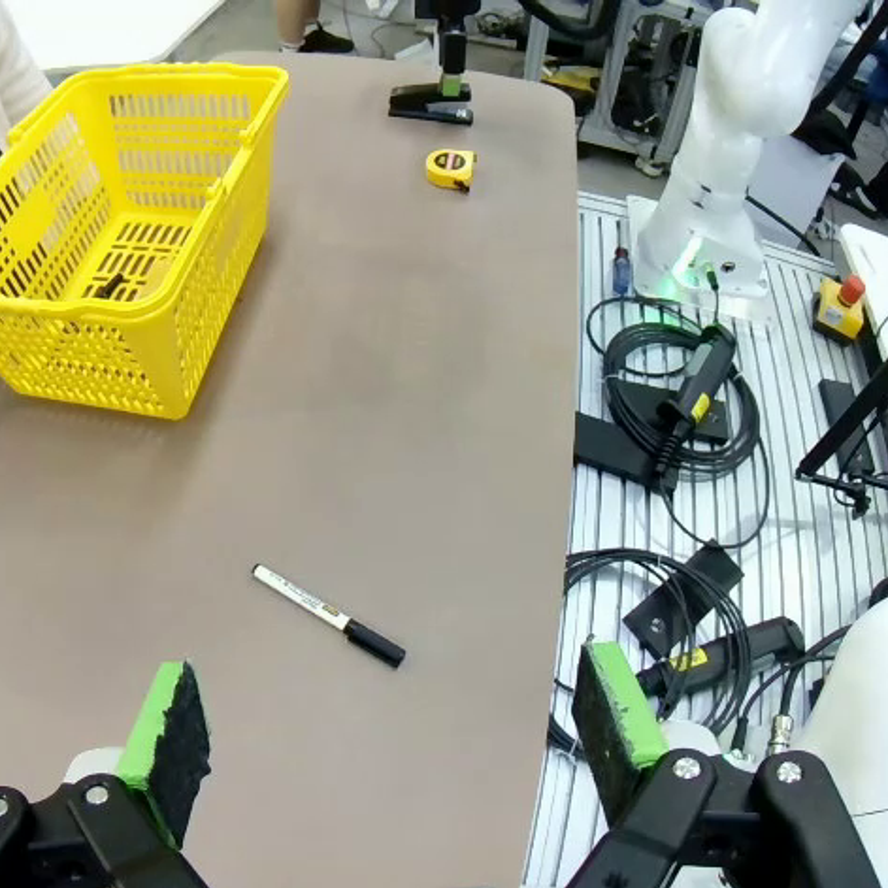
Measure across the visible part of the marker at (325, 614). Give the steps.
True size ≈ 13.5 cm
Edges: (253, 571), (401, 659)
Apparent size = √((401 - 253)² + (659 - 571)²) = 172 px
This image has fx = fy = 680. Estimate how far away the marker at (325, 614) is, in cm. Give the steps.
Distance from the camera = focal length · true size / apparent size = 680 · 13.5 / 172 = 53.4 cm
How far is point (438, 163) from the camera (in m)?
0.796
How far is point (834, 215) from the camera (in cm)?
213.8
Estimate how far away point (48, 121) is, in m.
0.586
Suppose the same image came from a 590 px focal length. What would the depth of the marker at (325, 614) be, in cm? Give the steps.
Distance from the camera = focal length · true size / apparent size = 590 · 13.5 / 172 = 46.3 cm
